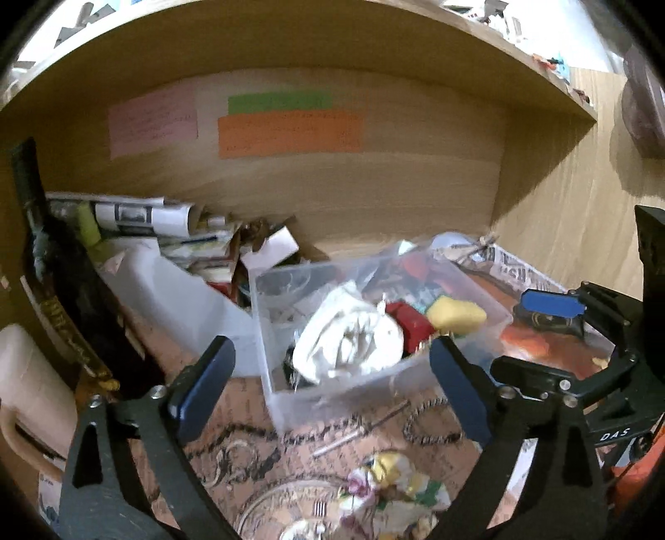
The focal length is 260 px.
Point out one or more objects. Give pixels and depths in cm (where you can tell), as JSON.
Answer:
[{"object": "white jug", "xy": [179, 299], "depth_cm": 23.1}, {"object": "yellow sponge", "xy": [455, 313], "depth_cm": 23.4}, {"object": "braided ring", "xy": [432, 423]}, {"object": "dark bottle", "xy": [62, 266]}, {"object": "crumpled white cloth", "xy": [349, 340], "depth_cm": 18.6}, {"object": "clear plastic bin", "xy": [290, 398]}]

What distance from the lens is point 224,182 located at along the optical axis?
326 mm

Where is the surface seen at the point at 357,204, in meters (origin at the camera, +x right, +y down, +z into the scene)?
(0.040, -0.101, 0.399)

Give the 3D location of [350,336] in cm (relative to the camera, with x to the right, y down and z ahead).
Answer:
(1.4, 5.2, 18.9)

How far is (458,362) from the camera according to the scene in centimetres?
8.3

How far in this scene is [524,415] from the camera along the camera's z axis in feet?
0.16

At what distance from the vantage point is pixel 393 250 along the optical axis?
45.7 centimetres

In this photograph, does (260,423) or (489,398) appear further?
(260,423)

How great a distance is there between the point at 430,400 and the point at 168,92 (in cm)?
49.2

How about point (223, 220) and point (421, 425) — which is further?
point (223, 220)

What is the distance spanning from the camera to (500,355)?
0.26m

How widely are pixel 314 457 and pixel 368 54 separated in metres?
0.41

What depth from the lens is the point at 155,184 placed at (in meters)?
0.29

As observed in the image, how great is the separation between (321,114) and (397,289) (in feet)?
0.93

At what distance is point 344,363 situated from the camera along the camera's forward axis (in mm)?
184

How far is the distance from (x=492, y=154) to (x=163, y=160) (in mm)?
580

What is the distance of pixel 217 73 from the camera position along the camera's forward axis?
241mm

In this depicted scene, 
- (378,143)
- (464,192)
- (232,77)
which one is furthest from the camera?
(464,192)
